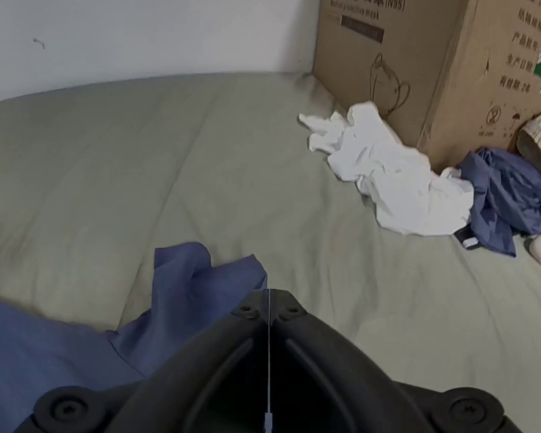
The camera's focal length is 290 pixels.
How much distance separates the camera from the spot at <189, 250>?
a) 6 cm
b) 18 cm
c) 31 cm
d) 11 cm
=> c
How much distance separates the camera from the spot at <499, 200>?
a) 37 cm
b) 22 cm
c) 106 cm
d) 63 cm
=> a
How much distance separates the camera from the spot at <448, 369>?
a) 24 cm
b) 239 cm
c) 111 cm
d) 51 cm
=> a
